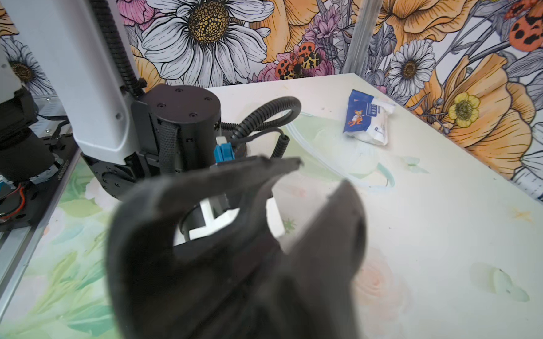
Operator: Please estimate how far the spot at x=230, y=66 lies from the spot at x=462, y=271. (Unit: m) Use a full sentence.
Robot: The estimated distance from the spot at x=462, y=271 to the spot at x=230, y=66 is 0.621 m.
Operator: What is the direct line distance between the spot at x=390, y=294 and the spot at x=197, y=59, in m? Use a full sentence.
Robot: Taking depth into account, the spot at x=390, y=294 and the spot at x=197, y=59 are 0.615 m apart.
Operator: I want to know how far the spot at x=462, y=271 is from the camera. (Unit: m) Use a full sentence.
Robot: Looking through the camera, the spot at x=462, y=271 is about 0.245 m away.
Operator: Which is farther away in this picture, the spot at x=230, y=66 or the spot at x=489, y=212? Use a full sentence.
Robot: Of the spot at x=230, y=66 and the spot at x=489, y=212, the more distant from the viewpoint is the spot at x=230, y=66.
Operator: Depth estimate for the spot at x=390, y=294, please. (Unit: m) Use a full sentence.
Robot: The z-distance from the camera to the spot at x=390, y=294 is 0.223 m.
